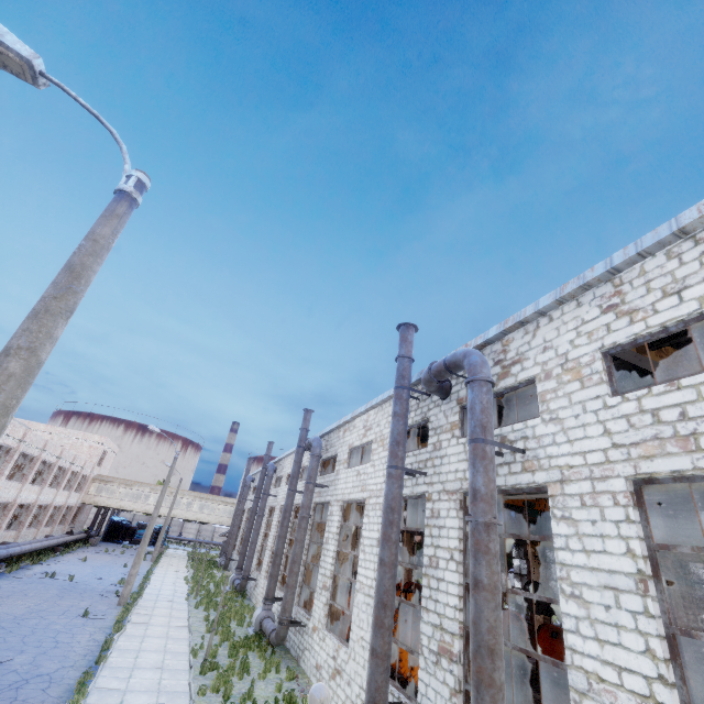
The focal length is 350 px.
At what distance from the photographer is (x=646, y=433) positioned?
19.8ft

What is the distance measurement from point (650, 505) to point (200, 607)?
28.6 metres

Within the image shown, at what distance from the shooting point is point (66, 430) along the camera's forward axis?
4497 centimetres

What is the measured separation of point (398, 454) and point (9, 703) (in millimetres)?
12826

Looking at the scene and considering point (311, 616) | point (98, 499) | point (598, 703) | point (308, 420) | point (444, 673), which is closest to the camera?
point (598, 703)

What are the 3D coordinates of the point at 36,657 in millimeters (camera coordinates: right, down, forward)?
(-11331, 10975, 12656)

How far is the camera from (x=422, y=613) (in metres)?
9.70

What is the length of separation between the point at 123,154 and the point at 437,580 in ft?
37.4

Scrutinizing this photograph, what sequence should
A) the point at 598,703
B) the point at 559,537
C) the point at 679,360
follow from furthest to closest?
the point at 679,360 > the point at 559,537 > the point at 598,703

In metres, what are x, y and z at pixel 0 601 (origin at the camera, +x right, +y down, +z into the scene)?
(-17.94, 12.72, 17.97)

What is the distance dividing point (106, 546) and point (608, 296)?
59.7 meters

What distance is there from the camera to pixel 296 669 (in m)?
15.4

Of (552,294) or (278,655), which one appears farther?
(278,655)

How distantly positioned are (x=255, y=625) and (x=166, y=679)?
7.43 m

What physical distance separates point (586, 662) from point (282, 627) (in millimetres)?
14859

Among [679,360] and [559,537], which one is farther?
[679,360]

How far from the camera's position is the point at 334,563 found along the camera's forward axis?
16.2 meters

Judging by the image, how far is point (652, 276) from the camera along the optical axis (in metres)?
6.75

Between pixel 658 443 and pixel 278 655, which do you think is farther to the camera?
pixel 278 655

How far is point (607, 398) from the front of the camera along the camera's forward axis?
6.83m

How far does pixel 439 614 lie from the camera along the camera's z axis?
9.13m

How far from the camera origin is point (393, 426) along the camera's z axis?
12.0 m

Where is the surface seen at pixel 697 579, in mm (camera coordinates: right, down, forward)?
(34828, 22868, 35438)
